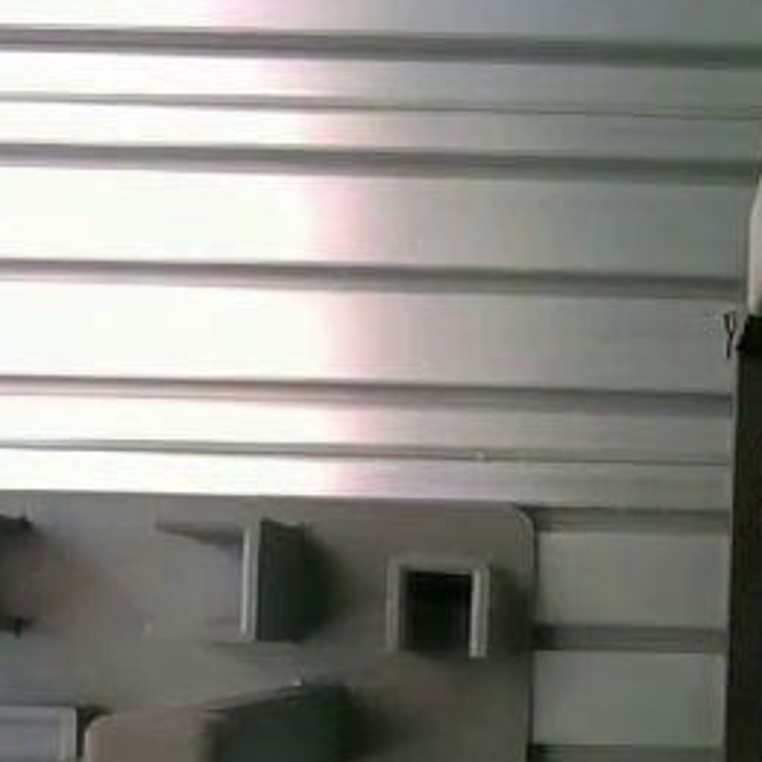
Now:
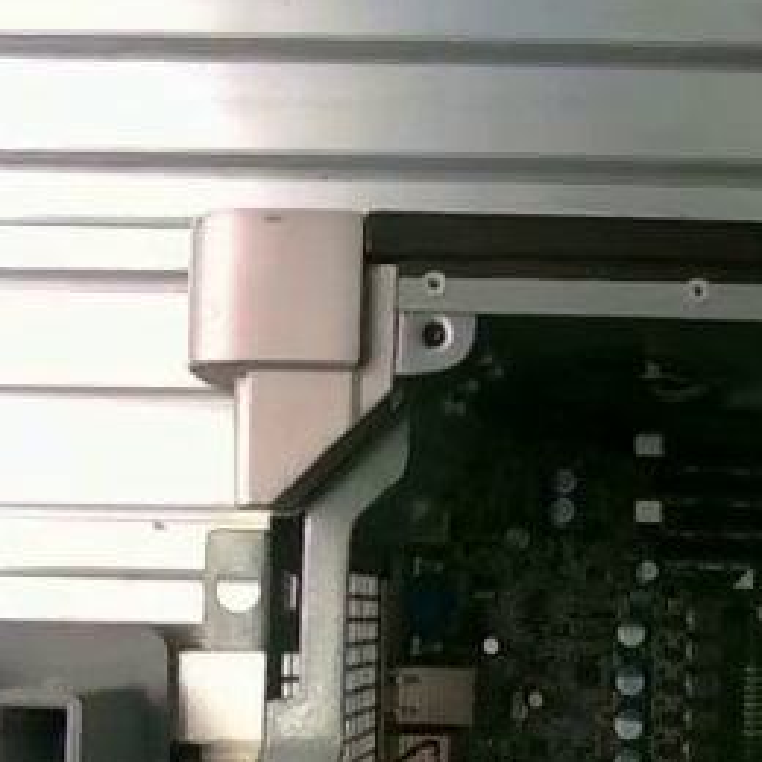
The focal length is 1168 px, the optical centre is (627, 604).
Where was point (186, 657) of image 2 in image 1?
[547, 539]
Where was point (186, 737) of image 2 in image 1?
[544, 618]
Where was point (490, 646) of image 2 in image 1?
out of view
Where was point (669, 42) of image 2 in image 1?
out of view
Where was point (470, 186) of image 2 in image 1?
out of view
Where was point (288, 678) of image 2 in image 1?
out of view
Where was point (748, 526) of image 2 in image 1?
out of view
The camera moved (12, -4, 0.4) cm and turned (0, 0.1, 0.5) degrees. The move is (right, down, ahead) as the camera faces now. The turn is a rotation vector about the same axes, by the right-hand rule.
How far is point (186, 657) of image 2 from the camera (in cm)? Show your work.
Match in image 1: (547, 539)
Lens distortion: small
Without the rotation = (547, 539) rotated by (0, -0.1, -0.5) degrees = (544, 540)
Parallax in x = 544 - 186 = 358 px
Pixels from centre = 544 - 627 = -83 px
Depth = (focal length * move right - pixels from centre * move ahead) / parallax = (1168 * 12 - (-83) * 0.4) / 358 = (14016 - (-33.2)) / 358 = 14049.2 / 358 = 39.2 cm
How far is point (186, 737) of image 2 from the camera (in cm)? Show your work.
Match in image 1: (544, 618)
Lens distortion: small
Without the rotation = (544, 618) rotated by (0, -0.1, -0.5) degrees = (542, 619)
Parallax in x = 542 - 186 = 356 px
Pixels from centre = 542 - 627 = -85 px
Depth = (focal length * move right - pixels from centre * move ahead) / parallax = (1168 * 12 - (-85) * 0.4) / 356 = (14016 - (-34)) / 356 = 14050 / 356 = 39.5 cm
